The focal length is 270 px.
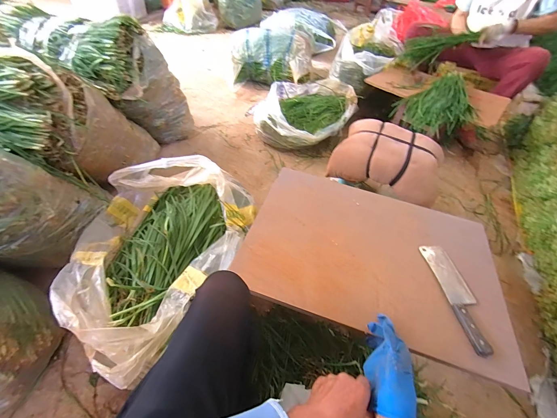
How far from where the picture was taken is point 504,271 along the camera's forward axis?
105.1 cm

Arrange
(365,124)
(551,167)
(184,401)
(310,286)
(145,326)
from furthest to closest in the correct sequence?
(551,167) > (365,124) > (310,286) > (145,326) > (184,401)

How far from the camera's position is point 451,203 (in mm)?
1292

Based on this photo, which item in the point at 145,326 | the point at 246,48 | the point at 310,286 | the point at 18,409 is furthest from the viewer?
the point at 246,48

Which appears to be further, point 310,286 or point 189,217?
point 189,217

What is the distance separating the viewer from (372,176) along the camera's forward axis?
906 millimetres

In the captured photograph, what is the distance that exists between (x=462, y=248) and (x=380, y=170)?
33.9 cm

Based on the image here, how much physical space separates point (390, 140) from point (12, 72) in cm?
108.5

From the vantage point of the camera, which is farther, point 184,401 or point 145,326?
point 145,326

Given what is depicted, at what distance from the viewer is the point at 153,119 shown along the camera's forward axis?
121.1cm

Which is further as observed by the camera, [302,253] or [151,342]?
[302,253]

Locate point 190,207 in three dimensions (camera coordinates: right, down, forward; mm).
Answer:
(-250, -4, 760)

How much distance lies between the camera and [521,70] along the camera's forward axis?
1372 millimetres

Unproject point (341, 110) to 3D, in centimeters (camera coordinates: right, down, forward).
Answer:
(35.5, -55.5, 150.1)

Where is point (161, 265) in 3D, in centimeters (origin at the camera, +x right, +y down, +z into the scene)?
(-27.6, 13.5, 63.3)

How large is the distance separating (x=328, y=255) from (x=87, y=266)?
1.794ft

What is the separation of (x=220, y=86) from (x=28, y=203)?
1.717m

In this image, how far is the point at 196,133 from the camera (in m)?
1.450

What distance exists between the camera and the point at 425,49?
141.6 centimetres

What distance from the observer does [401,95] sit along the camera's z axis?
4.349 ft

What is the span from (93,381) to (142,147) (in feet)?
2.620

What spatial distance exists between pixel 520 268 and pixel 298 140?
1.087m

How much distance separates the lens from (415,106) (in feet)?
4.120
